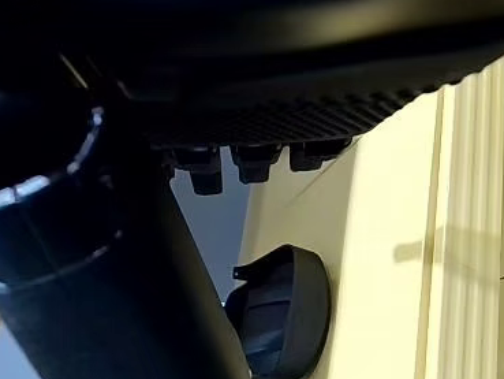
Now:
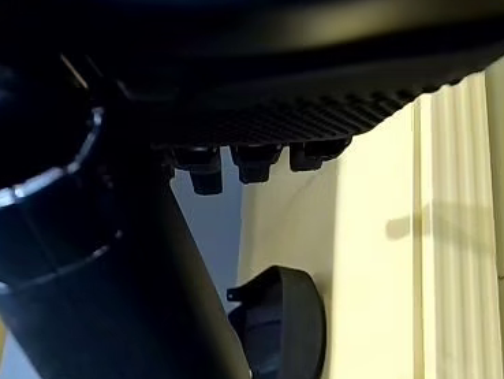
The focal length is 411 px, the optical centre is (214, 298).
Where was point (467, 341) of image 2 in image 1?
[469, 325]
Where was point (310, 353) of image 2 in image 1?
[312, 332]
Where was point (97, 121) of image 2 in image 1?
on the gripper
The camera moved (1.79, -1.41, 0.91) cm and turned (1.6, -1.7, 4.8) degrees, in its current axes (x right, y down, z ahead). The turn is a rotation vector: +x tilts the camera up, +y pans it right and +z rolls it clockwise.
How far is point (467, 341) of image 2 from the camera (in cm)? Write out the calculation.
Match in image 1: (469, 325)
Lens distortion: small
Corrected for the turn = (469, 325) rotated by (-1.6, 1.7, -4.8) degrees = (488, 315)
Disparity in y = 315 − 341 = -26 px
Pixels from centre = 315 − 298 = 17 px
Depth = (focal length × move down − pixels from centre × move ahead) ÷ disparity = (411 × (-1.41) − 17 × 0.91) ÷ (-26) = (-579.51 − 15.47) ÷ (-26) = -594.98 ÷ (-26) = 22.9 cm
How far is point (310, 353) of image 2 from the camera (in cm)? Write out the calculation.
Match in image 1: (312, 332)
Lens distortion: small
Corrected for the turn = (312, 332) rotated by (-1.6, 1.7, -4.8) degrees = (328, 335)
Disparity in x = 328 − 310 = 18 px
Pixels from centre = 328 − 214 = 114 px
Depth = (focal length × move right − pixels from centre × move ahead) ÷ disparity = (411 × 1.79 − 114 × 0.91) ÷ 18 = (735.69 − 103.74) ÷ 18 = 631.95 ÷ 18 = 35.1 cm
